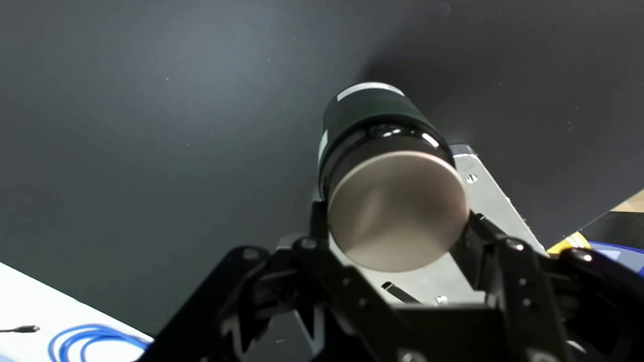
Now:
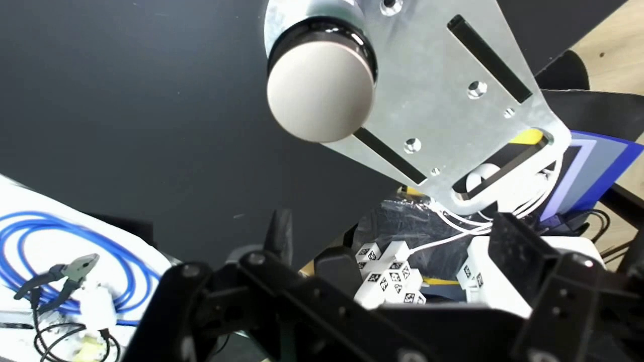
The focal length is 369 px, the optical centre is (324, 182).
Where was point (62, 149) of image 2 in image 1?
[132, 285]
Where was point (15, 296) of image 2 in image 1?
out of view
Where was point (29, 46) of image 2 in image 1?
[118, 215]
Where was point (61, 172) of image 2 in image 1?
[128, 302]
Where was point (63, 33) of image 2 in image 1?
[146, 208]
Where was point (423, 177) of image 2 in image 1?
hidden
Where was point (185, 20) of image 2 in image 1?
[247, 202]
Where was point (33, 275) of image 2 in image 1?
out of view
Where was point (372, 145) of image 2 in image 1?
[404, 299]
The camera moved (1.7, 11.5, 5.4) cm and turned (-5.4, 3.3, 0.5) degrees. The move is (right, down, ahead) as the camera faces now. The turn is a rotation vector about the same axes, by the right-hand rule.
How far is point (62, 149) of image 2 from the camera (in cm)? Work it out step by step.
In image 1: (132, 285)
Lens distortion: small
Without the rotation = (132, 285) rotated by (5.4, -3.3, -0.5) degrees = (110, 253)
Parallax in y = 253 - 149 = 104 px
Pixels from centre = 253 - 182 = 71 px
Depth = (focal length * move down - pixels from centre * move ahead) / parallax = (369 * 11.5 - 71 * 5.4) / 104 = (4243.5 - 383.4) / 104 = 3860.1 / 104 = 37.1 cm
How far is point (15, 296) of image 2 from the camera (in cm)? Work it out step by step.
In image 1: out of view, so can't triangulate
Depth by eye: about 52.6 cm
